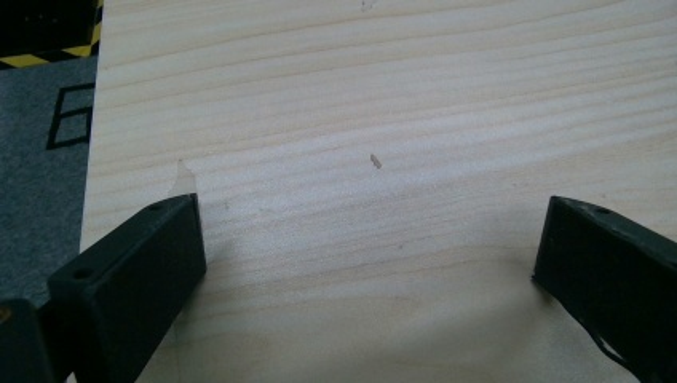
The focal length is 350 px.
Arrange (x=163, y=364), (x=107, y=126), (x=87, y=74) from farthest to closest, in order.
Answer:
(x=87, y=74), (x=107, y=126), (x=163, y=364)

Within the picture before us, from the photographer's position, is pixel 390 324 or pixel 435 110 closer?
pixel 390 324

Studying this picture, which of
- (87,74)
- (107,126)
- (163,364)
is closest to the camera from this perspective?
(163,364)

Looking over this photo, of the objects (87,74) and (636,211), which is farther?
(87,74)

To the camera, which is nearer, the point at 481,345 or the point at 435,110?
the point at 481,345

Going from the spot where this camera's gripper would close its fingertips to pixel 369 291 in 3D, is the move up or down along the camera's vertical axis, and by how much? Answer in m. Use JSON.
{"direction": "down", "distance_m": 0.020}

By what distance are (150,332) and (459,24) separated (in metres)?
0.149

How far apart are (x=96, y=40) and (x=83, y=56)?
0.213 feet

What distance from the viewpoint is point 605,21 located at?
141 mm

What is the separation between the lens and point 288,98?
0.126m

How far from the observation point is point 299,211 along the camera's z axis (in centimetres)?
10.6

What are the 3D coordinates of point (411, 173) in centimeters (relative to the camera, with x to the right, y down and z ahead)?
(2.3, -0.6, 11.1)

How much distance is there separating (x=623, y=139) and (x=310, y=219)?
0.355 feet

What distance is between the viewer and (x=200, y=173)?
0.370ft

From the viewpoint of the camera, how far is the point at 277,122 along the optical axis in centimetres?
12.1

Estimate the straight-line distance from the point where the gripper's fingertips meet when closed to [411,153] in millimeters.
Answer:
25

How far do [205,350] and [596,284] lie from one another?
9.0cm

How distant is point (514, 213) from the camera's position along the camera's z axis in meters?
0.105

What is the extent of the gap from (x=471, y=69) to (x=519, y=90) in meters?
0.019

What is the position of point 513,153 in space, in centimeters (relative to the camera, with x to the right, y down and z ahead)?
(5.8, -1.2, 11.4)

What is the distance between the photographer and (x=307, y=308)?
94mm

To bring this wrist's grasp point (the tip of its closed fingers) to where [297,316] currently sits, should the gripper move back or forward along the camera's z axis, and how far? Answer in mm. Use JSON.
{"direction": "back", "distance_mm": 21}

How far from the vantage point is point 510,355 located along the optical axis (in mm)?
88

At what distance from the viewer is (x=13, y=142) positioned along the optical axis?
0.863 metres

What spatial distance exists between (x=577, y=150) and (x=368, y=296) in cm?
8.5

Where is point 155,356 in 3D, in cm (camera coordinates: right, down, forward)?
(-4.8, 4.3, 8.9)

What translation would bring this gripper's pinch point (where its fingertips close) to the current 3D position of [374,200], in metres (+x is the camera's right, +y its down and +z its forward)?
(0.001, -0.005, -0.006)
